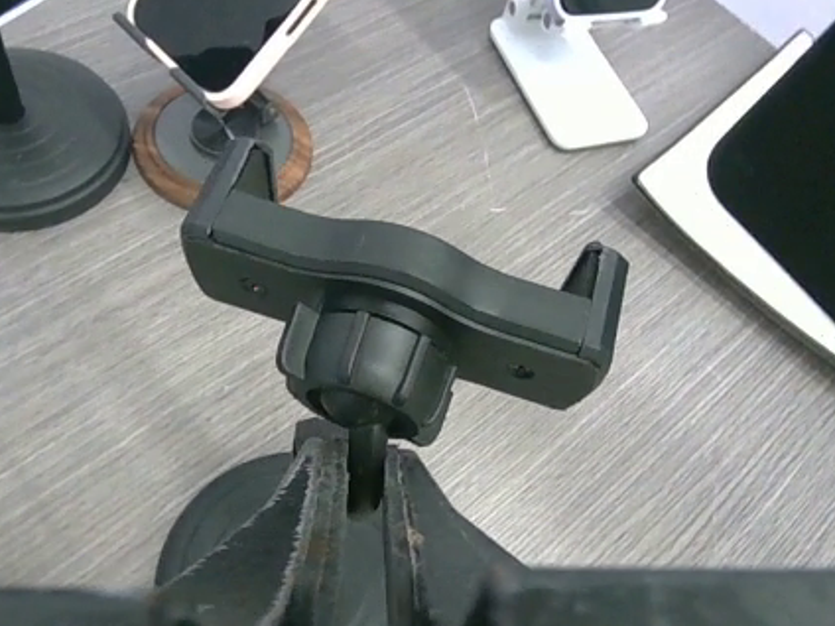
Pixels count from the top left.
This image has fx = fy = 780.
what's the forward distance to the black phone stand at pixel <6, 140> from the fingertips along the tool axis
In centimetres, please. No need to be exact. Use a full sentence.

Ignoring sideways offset, the black phone stand at pixel <6, 140> is ahead of the fingertips along the tool axis by 24 centimetres.

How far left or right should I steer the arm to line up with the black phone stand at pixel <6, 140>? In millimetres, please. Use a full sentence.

With respect to the gripper tips, the lateral displacement of the black phone stand at pixel <6, 140> is 175 millimetres left.

